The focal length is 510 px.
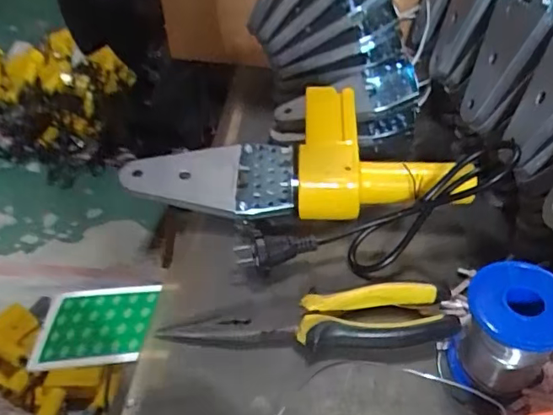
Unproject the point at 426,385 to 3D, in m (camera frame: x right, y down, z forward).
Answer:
(0.093, 0.111, 0.299)

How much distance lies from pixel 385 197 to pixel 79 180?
1.744 meters

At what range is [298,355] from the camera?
1.045ft

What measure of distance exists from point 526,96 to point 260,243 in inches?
8.25

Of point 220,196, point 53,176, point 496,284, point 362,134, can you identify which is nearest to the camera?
point 496,284

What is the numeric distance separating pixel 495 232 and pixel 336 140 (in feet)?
0.515

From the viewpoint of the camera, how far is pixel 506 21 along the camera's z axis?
0.373 metres

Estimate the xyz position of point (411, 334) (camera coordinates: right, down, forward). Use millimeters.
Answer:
(87, 81, 313)

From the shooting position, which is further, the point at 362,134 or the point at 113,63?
the point at 113,63

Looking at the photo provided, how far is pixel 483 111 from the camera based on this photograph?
0.386 meters

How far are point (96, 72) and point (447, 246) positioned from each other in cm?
218.4

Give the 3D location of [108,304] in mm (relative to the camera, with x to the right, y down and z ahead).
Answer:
(-115, 70, 376)

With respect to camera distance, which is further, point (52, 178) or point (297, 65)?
point (52, 178)

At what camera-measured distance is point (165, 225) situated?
5.543 feet

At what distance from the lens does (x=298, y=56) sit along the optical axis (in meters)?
0.531

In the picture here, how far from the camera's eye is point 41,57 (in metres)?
2.378

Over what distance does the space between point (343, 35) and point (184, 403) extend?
0.365 metres

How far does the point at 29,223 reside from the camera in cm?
174.1

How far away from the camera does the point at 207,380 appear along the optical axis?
1.016ft

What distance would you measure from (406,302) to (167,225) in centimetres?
141.6

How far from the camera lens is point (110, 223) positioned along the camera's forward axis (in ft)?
5.627

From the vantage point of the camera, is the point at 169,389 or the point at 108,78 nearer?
the point at 169,389

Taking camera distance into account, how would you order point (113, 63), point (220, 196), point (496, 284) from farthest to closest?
point (113, 63)
point (220, 196)
point (496, 284)
